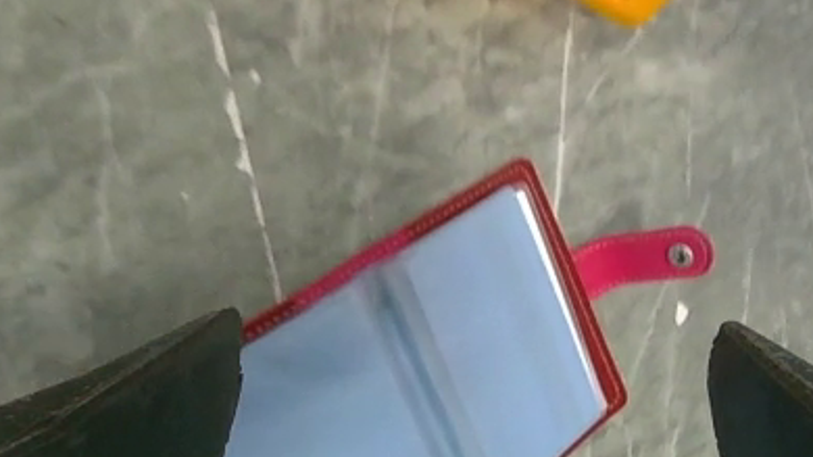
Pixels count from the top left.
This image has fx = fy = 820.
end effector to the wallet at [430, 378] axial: 4.9 cm
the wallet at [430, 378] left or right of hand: left
